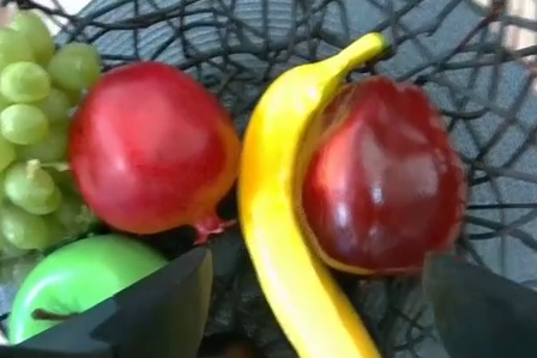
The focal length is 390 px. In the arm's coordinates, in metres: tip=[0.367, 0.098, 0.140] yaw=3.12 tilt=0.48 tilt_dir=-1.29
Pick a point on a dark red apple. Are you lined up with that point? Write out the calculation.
Dark red apple: pixel (382, 183)
Going straight down, the gripper lands at: (328, 257)
Error right in the picture ≈ 0.021 m
Error up in the picture ≈ 0.028 m
Picture right, in the arm's axes = (cos(yaw), sin(yaw)) = (cos(3.12), sin(3.12)) = (-1.000, 0.022)
Picture up, in the arm's axes = (-sin(yaw), cos(yaw)) = (-0.022, -1.000)
Move = error right × picture right + error up × picture up = 0.021 × (-1.000, 0.022) + 0.028 × (-0.022, -1.000) = (-0.022, -0.028) m
Target = tip + move = (0.367, 0.098) + (-0.022, -0.028) = (0.345, 0.070) m
Length of the move = √((-0.022)² + (-0.028)²) = 0.036 m
Lined up (within 0.02 m)? 0.036 ≥ 0.02, so no
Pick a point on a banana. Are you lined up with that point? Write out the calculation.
Banana: pixel (313, 311)
Going straight down, the gripper lands at: (328, 257)
Error right in the picture ≈ -0.008 m
Error up in the picture ≈ -0.026 m
Picture right, in the arm's axes = (cos(yaw), sin(yaw)) = (cos(3.12), sin(3.12)) = (-1.000, 0.022)
Picture up, in the arm's axes = (-sin(yaw), cos(yaw)) = (-0.022, -1.000)
Move = error right × picture right + error up × picture up = -0.008 × (-1.000, 0.022) + (-0.026) × (-0.022, -1.000) = (0.009, 0.026) m
Target = tip + move = (0.367, 0.098) + (0.009, 0.026) = (0.376, 0.124) m
Length of the move = √(0.009² + 0.026²) = 0.028 m
Lined up (within 0.02 m)? 0.028 ≥ 0.02, so no
